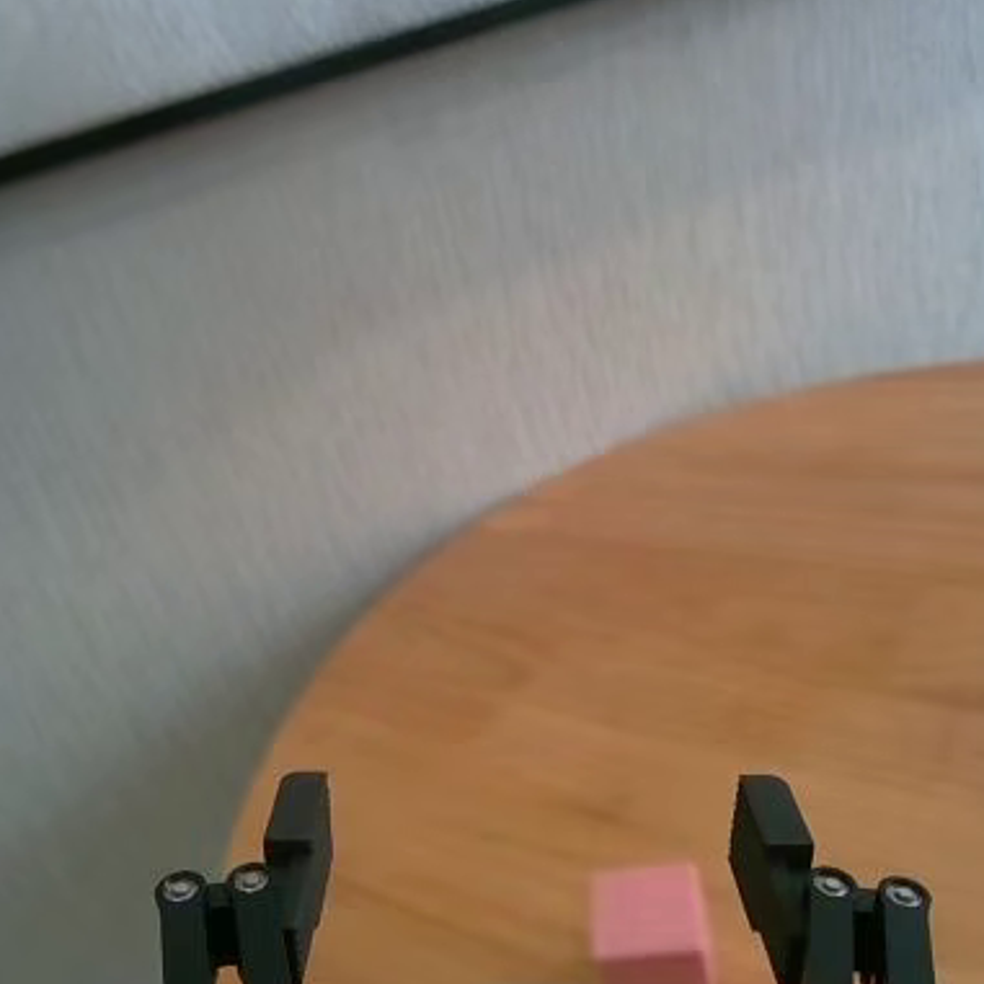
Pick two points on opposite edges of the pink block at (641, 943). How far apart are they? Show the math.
Physical size ≈ 3.1 cm
Edges: (592, 948), (708, 937)
Size in pixels = √((708 − 592)² + (948 − 937)²) = 117 px
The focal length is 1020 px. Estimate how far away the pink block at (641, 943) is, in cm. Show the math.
Depth = focal length × physical size ÷ size in pixels = 1020 × 3.1 ÷ 117 = 27.0 cm
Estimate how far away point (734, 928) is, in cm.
30.6
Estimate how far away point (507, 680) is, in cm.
44.2
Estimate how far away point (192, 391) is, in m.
0.489
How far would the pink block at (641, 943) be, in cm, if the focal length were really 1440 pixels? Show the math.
Depth = focal length × physical size ÷ size in pixels = 1440 × 3.1 ÷ 117 = 38.2 cm
